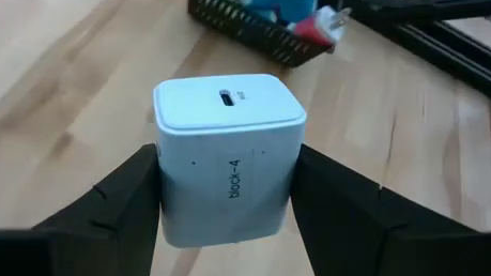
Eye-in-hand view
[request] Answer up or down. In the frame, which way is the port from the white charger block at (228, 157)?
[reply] up
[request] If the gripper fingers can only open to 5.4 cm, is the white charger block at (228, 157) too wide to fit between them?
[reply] no
